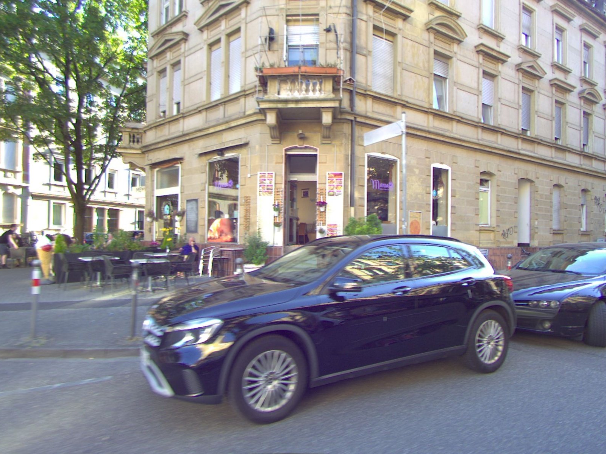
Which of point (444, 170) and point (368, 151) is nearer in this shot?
point (368, 151)

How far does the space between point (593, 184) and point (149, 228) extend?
73.9 feet

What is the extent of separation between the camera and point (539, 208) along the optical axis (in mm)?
17314

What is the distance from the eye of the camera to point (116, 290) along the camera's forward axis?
8.64 metres

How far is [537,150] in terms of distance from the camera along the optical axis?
17325 mm

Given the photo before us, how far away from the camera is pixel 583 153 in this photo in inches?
779

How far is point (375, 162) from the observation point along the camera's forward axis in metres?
14.5

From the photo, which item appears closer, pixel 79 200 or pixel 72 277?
pixel 72 277

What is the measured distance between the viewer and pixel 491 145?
48.9 feet

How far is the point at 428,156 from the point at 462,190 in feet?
7.15

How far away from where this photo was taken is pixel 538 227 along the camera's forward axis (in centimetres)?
1737

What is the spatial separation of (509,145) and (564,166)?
184 inches

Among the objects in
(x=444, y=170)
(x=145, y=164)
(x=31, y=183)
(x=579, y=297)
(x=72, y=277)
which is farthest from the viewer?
(x=31, y=183)

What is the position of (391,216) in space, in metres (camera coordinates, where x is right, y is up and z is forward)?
(2.93, 0.34, 12.60)

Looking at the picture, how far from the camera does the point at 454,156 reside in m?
14.0

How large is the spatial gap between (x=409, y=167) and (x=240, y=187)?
569 centimetres

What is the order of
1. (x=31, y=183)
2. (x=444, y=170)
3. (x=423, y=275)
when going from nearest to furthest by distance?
(x=423, y=275) < (x=444, y=170) < (x=31, y=183)

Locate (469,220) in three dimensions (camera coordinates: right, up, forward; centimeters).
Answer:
(634, 23, 1447)

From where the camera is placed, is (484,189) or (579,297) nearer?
(579,297)

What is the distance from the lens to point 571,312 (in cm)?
525

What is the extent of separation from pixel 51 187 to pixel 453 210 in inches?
1135

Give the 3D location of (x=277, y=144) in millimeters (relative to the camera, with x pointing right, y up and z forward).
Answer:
(-778, 2347, 11037)

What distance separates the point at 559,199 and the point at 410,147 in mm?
10650
